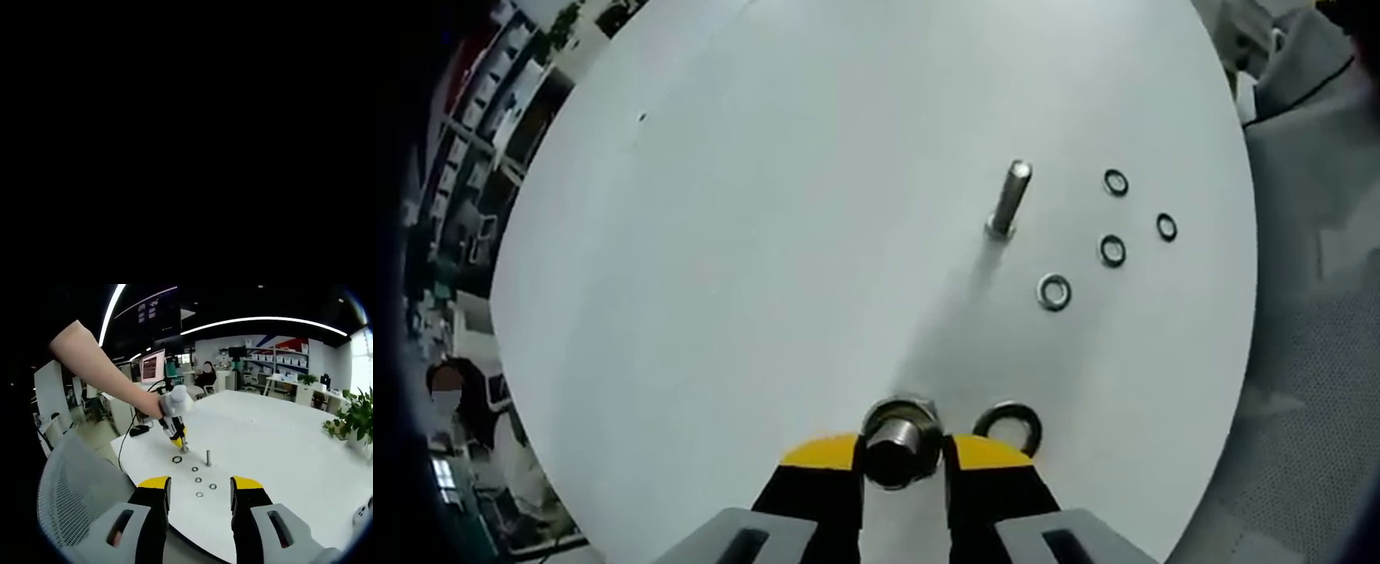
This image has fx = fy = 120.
What distance separates the stud seen at [207, 457] from the camera?
a. 0.73m
b. 0.35m

b

is the camera less than 0.13m away from the washers seen at [198, 480]
a. Yes
b. No

b

The point at [282, 369] is how far from the camera?
a. 0.95m
b. 0.48m
c. 1.87m
d. 3.69m

d

Please report the distance between the lens and the point at [193, 377].
a. 5.70m
b. 8.13m
c. 2.80m
d. 4.00m

d

Quick one: depth of the point at [98, 431]?
a. 2.24m
b. 3.85m

a

